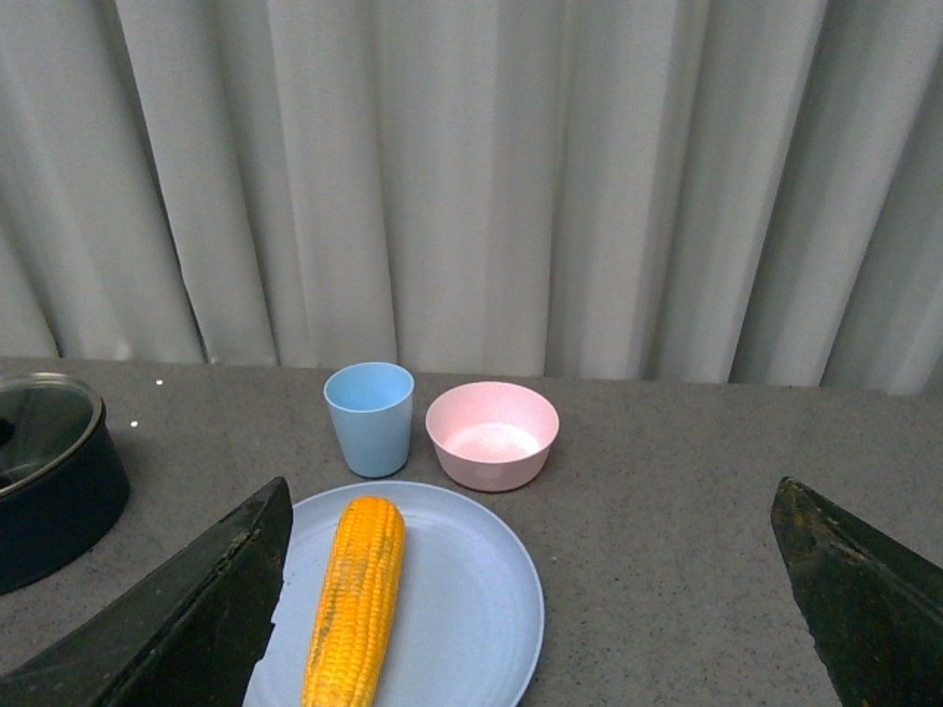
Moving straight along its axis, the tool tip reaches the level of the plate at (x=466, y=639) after 16.6 centimetres.
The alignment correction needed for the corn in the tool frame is 7.9 centimetres to the left and 24.1 centimetres down.
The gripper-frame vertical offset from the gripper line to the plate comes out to 28.4 centimetres down.
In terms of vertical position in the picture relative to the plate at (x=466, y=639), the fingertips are further up.
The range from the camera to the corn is 37.5 centimetres.
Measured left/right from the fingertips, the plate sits 1.2 centimetres to the left.
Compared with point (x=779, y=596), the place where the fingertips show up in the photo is higher.
